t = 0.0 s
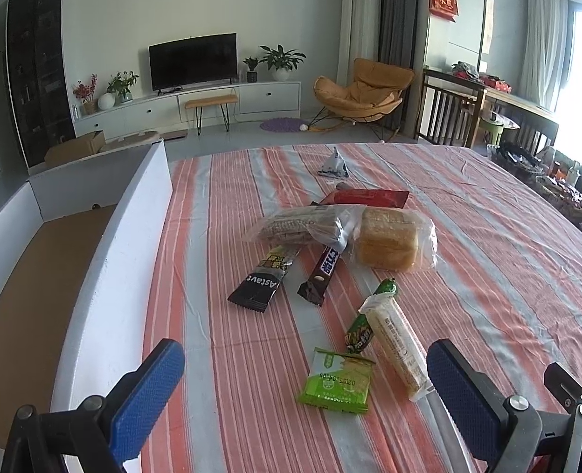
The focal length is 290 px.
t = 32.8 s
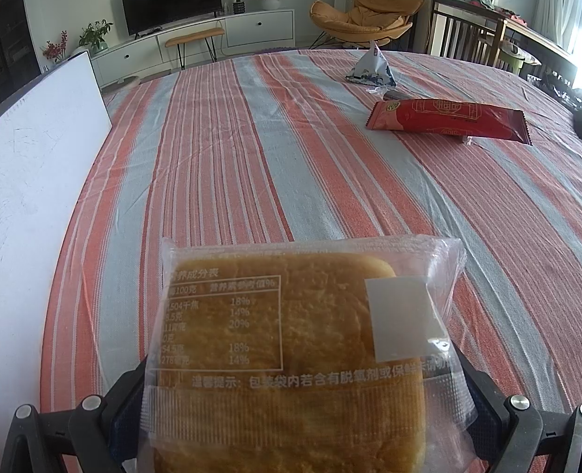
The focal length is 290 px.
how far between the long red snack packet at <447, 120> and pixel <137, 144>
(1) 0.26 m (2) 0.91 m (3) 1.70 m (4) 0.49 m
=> (1)
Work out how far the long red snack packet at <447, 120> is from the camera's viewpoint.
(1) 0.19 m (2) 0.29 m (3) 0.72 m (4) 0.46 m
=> (1)
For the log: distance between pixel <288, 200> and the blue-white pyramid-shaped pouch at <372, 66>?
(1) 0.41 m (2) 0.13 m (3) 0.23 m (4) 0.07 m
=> (3)
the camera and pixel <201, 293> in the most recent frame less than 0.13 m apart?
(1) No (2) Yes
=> (2)
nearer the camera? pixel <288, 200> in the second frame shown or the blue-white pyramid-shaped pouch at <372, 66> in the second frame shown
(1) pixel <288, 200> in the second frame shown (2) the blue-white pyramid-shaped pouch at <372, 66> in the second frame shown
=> (1)
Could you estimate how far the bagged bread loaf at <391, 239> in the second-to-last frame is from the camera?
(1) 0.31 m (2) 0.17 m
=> (1)
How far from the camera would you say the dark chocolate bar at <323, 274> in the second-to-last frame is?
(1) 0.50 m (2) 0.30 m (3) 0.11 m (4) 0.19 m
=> (2)
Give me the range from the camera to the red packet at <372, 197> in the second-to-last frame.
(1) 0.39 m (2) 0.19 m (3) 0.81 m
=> (1)
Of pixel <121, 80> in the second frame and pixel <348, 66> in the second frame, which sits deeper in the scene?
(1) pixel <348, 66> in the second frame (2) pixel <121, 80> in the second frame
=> (2)
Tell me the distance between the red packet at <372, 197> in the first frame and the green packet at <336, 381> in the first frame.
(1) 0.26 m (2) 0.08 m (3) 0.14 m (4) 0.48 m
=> (1)
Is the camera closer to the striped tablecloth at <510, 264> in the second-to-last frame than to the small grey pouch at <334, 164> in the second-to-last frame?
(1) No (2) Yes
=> (2)
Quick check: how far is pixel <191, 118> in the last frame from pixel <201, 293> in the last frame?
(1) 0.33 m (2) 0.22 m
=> (2)
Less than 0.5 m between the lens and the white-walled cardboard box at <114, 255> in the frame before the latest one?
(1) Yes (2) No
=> (1)
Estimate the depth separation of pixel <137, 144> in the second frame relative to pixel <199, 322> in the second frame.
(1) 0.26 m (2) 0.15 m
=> (2)
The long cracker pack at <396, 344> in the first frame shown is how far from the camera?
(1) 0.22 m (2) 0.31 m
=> (1)
